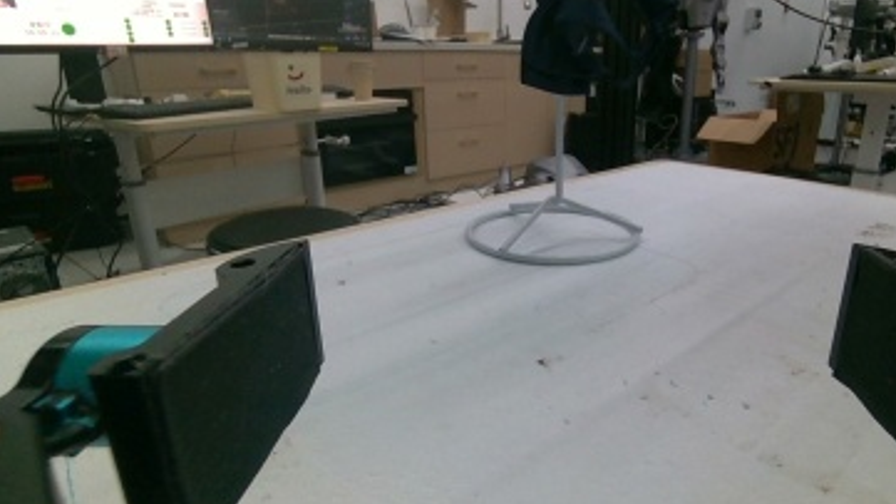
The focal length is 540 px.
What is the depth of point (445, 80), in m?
2.879
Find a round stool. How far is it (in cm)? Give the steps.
Location: (266, 227)
Edges: (207, 238), (343, 211)
Span in pixels = √((343 − 207)² + (238 − 211)²) = 139 px
Real span ≈ 29.0 cm
Distance from the camera = focal length × real span / span in pixels = 540 × 29.0 / 139 = 112.7 cm
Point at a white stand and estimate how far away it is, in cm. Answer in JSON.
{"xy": [554, 204], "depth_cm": 48.2}
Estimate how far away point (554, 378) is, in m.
0.237
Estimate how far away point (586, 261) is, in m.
0.368
